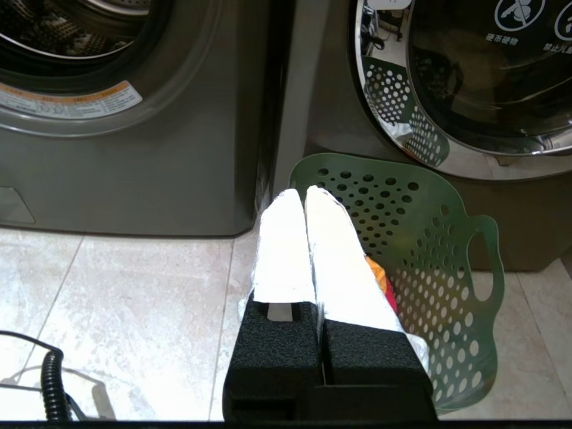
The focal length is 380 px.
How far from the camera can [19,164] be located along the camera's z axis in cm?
67.5

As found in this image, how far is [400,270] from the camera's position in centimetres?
76.2

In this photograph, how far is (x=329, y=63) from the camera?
53.5 centimetres

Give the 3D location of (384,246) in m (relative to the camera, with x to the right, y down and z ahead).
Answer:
(0.195, 0.063, 0.777)

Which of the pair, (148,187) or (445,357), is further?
(148,187)

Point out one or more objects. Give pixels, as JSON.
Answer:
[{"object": "clothes", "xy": [379, 270]}, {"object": "coiled cable", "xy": [50, 370]}]

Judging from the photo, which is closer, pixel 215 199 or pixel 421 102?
pixel 421 102

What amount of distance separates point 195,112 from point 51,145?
26.4 cm

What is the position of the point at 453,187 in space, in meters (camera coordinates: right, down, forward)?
(0.269, -0.044, 0.626)

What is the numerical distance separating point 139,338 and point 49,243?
1.031 ft

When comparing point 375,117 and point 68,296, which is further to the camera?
point 68,296

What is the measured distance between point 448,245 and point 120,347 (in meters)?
0.607

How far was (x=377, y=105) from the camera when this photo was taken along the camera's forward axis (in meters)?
0.565

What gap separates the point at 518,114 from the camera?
581 mm

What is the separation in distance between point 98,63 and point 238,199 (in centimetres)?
34.9

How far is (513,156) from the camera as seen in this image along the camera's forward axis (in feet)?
2.015

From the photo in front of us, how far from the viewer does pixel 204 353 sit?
71.2 centimetres

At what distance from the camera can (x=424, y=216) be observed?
691 mm
